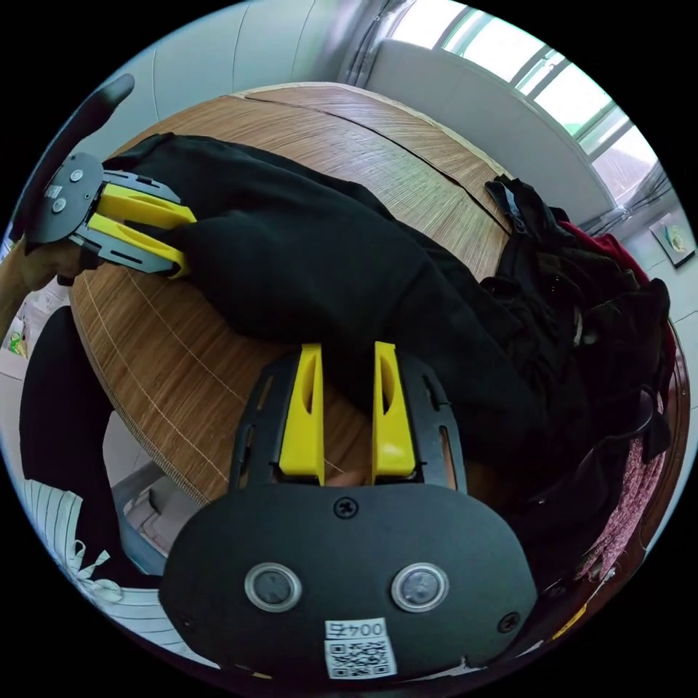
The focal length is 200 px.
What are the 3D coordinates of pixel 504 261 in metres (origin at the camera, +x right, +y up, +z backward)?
(0.315, 0.192, -0.317)

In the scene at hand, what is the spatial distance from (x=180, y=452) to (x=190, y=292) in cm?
16.2

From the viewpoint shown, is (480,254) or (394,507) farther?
(480,254)

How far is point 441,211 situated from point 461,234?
5.8 centimetres

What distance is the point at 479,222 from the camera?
34.0 cm

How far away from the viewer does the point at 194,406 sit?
0.152m

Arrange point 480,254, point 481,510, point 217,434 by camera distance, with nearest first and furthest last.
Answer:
point 481,510
point 217,434
point 480,254

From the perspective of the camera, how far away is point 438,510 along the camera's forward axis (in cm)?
4.3

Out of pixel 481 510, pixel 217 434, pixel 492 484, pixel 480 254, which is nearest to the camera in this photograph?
pixel 481 510

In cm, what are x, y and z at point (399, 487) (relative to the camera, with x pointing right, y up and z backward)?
(1.4, -3.7, -4.9)

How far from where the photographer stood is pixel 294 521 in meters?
0.041

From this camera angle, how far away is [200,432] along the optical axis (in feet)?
0.488

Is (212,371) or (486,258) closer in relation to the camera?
(212,371)

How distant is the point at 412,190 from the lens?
30.0cm

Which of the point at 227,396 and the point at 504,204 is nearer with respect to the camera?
the point at 227,396

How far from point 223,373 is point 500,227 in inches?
24.98

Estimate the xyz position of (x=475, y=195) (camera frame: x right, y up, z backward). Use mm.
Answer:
(325, 411, -367)

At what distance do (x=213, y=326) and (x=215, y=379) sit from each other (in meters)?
0.052

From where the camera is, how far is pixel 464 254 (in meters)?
0.296

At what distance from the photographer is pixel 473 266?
296 mm

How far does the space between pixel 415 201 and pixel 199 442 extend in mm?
461

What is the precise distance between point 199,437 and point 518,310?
44.6 cm

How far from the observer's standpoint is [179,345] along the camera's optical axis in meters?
0.159
